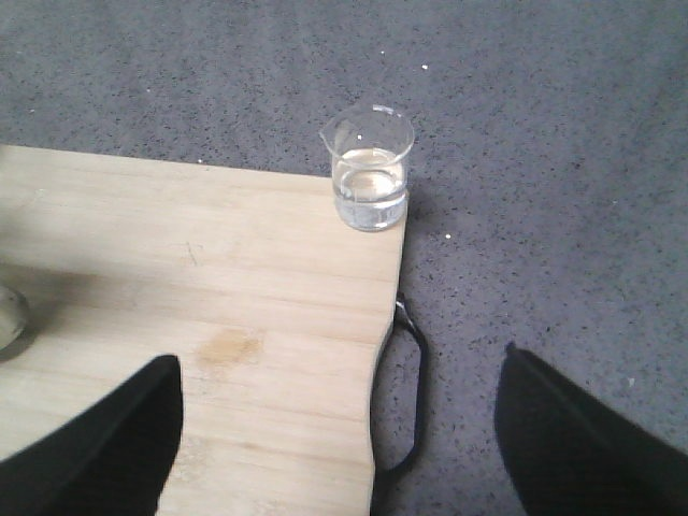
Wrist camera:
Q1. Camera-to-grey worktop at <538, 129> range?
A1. 39.8cm

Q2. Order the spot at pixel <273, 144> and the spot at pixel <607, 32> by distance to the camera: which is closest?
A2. the spot at pixel <273, 144>

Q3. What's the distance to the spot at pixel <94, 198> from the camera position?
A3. 34.7cm

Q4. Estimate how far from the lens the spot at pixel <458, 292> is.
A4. 31.4cm

